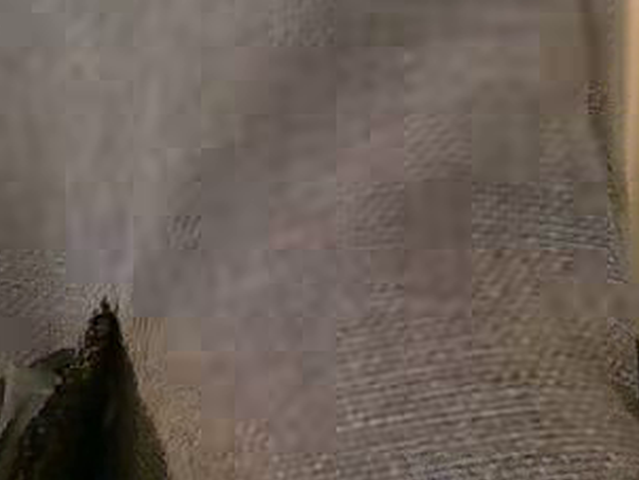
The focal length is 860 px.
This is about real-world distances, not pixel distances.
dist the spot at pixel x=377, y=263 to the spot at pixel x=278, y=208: 0.013 meters
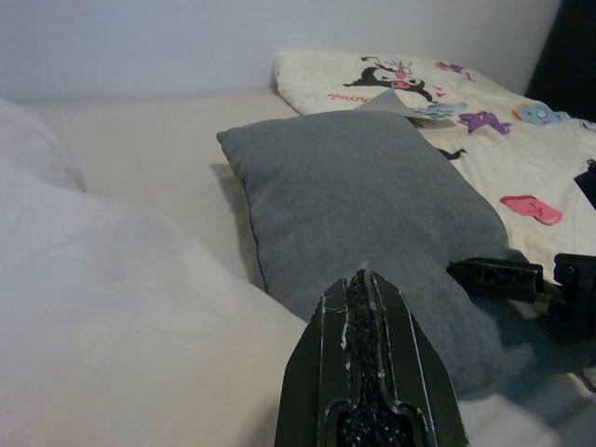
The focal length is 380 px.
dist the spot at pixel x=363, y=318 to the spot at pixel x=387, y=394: 0.019 meters
